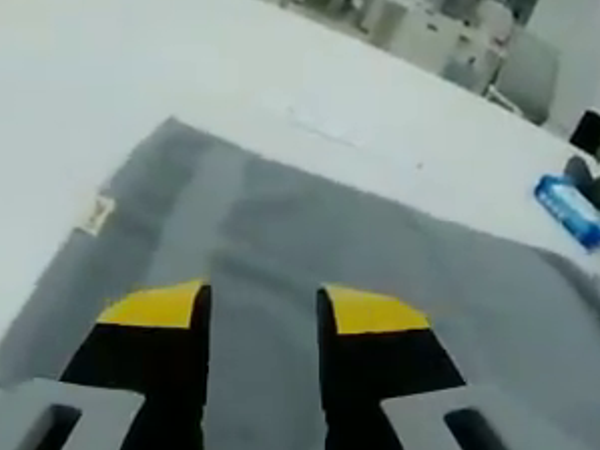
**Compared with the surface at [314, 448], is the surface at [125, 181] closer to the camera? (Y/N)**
N

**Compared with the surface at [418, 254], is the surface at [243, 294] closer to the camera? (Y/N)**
Y

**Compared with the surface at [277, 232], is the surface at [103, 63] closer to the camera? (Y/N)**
N

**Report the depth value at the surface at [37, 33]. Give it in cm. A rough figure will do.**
43

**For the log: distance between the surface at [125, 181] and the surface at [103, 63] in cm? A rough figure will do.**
22

